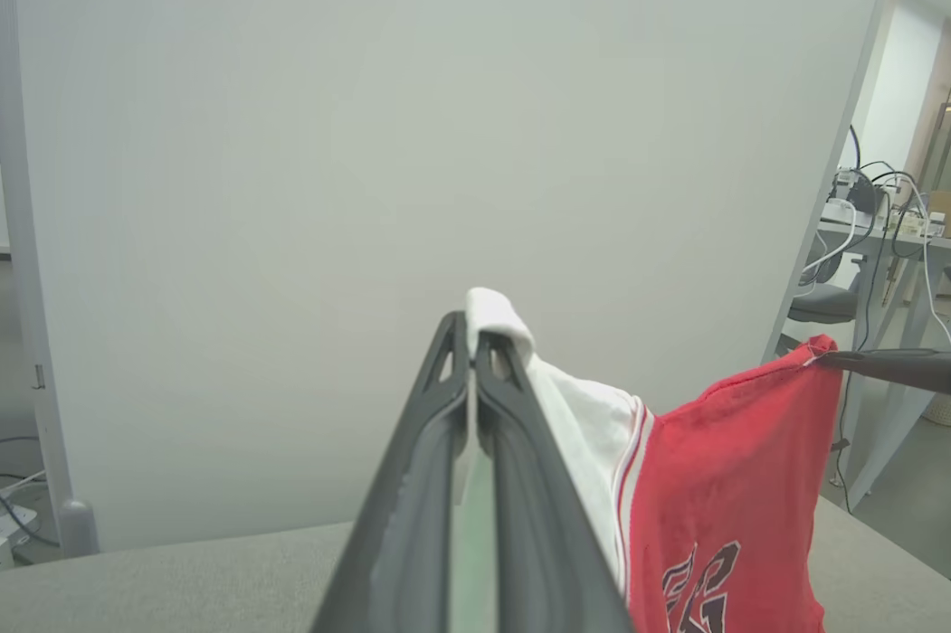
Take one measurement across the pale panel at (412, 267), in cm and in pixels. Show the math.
Physical size ≈ 116.7 cm
Endpoints: (41, 267), (794, 267)
Size in the image = 794 - 41 = 753 px
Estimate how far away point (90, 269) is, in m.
0.52
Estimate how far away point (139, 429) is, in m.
0.60
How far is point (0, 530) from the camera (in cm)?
76.5
